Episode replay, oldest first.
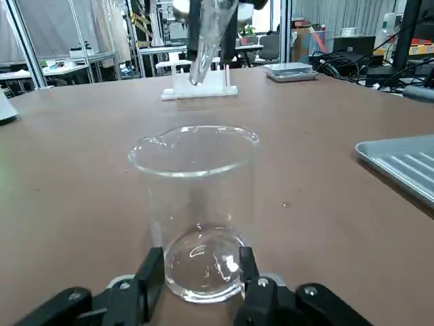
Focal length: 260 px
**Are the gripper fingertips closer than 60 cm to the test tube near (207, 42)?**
yep

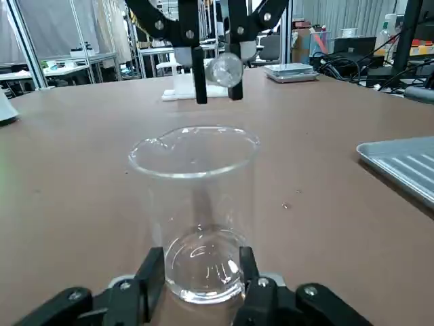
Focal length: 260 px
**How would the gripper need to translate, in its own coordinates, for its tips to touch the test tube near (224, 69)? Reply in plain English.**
Roughly 1.4 cm right, 13.0 cm up and 10.1 cm forward.

